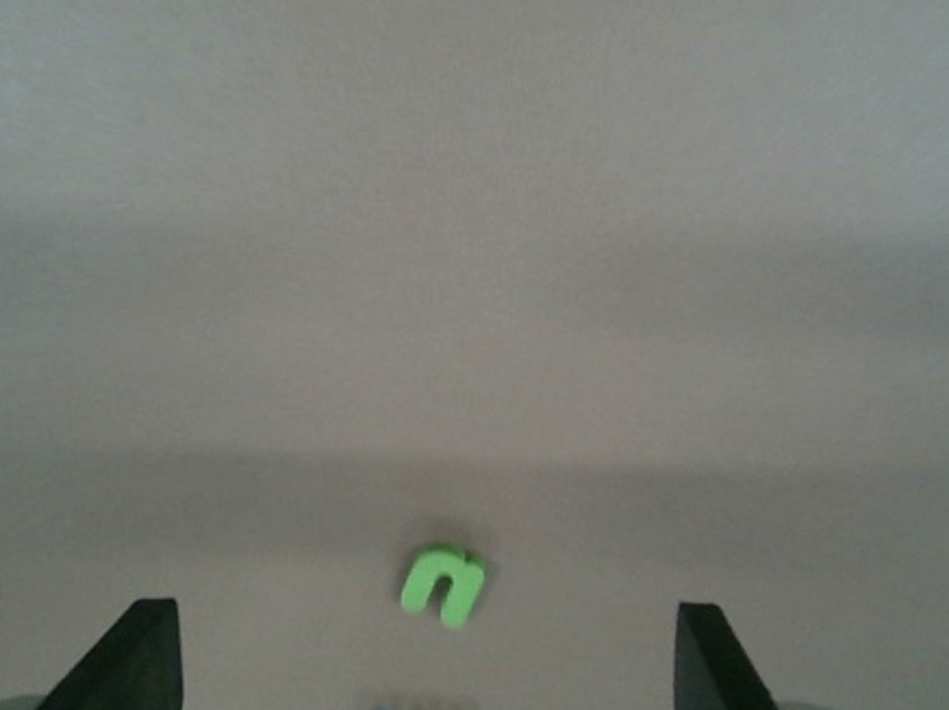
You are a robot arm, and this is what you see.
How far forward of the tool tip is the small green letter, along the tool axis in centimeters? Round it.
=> 11
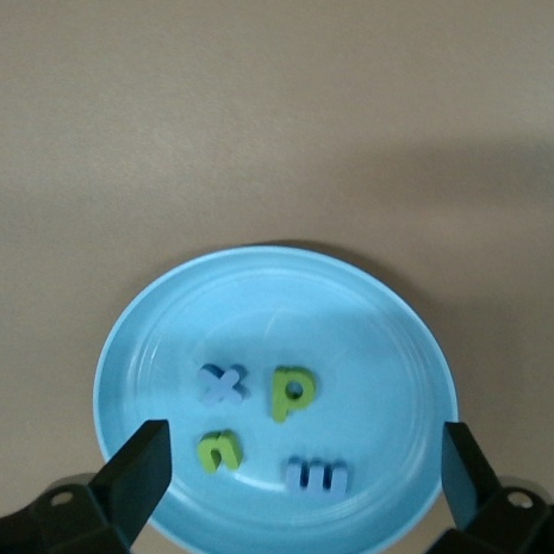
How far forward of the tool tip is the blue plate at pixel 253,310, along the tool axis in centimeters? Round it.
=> 10
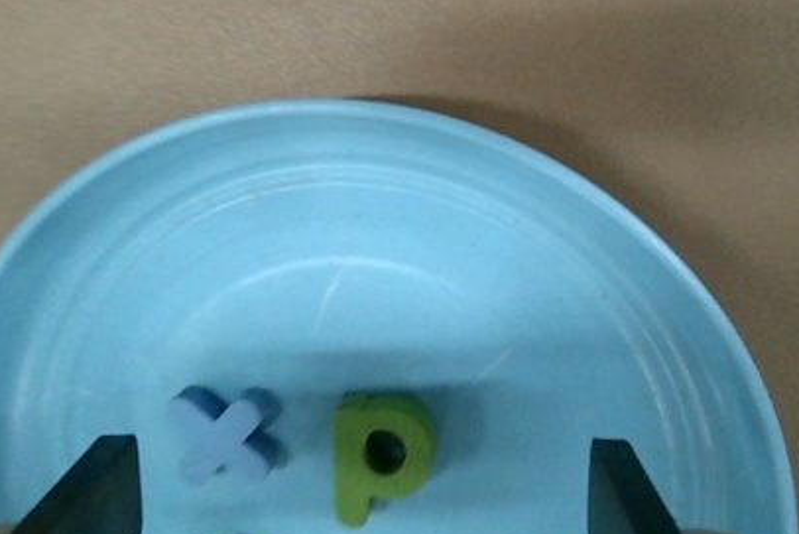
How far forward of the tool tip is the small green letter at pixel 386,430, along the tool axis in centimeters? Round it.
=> 2
